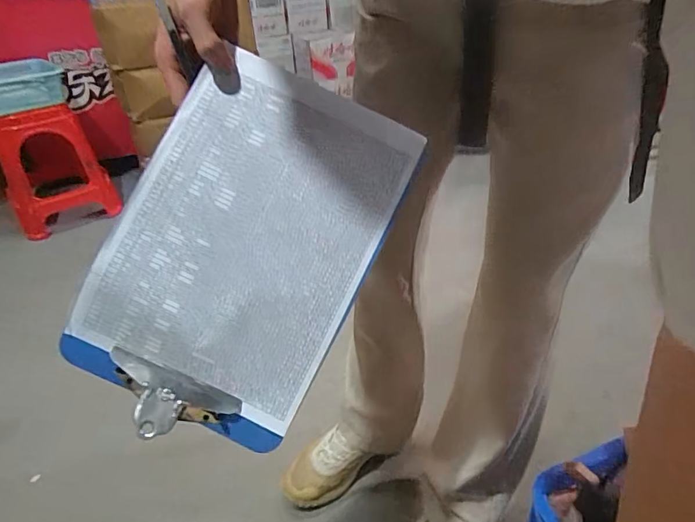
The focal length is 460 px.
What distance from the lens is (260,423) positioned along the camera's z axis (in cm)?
40.5

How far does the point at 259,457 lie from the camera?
0.848 m

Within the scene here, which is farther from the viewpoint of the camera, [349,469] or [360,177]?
[349,469]

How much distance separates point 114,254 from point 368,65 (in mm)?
355

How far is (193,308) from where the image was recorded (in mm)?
395

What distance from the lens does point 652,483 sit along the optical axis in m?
0.251

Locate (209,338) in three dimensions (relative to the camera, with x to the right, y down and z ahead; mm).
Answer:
(-121, 68, 398)

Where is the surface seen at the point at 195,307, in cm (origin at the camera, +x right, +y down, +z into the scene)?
(-13.2, 4.0, 39.6)

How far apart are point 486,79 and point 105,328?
440 millimetres

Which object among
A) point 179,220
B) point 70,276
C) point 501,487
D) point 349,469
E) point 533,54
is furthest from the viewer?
point 70,276

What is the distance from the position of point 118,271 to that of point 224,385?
0.134m

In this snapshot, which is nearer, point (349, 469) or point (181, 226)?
point (181, 226)

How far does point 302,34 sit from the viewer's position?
7.509 ft

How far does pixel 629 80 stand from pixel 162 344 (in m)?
0.486

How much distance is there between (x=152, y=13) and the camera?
60.78 inches

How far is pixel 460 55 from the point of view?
0.472 metres

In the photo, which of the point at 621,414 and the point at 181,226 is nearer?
the point at 181,226

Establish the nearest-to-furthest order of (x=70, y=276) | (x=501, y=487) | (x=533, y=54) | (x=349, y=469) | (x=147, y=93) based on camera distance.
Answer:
(x=533, y=54) < (x=501, y=487) < (x=349, y=469) < (x=147, y=93) < (x=70, y=276)

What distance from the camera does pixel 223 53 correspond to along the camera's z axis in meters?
0.397

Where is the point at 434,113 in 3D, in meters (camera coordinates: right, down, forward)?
(0.096, -0.164, 0.507)

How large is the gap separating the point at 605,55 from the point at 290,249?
33.5 cm

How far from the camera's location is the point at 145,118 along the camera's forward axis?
149.6cm
